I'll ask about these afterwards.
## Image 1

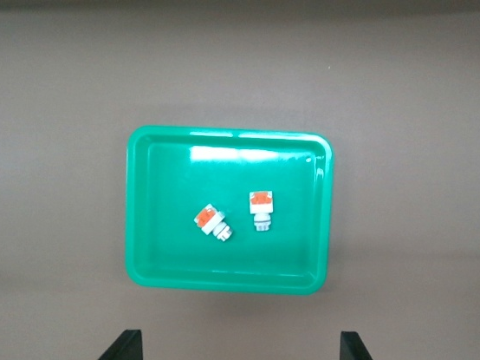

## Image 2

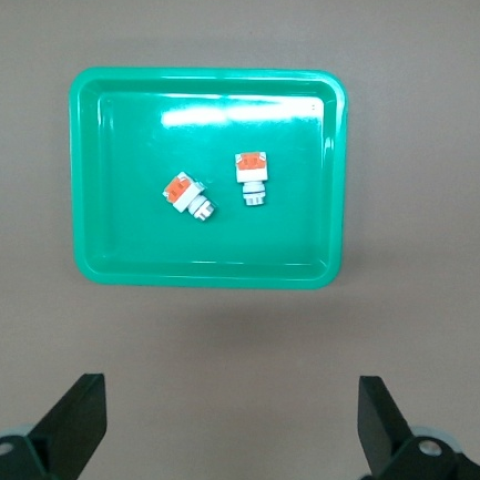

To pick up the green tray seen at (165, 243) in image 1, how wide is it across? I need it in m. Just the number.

0.332

